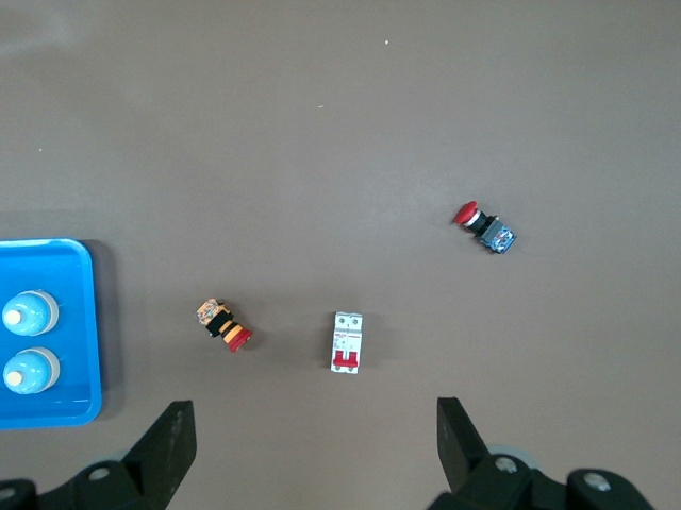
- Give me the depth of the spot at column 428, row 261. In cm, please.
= 58.4
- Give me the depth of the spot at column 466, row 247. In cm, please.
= 58.3
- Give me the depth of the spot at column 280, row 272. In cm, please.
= 58.7
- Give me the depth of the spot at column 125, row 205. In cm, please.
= 58.5
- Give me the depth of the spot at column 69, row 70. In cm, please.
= 57.7
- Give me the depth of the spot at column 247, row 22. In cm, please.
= 57.2
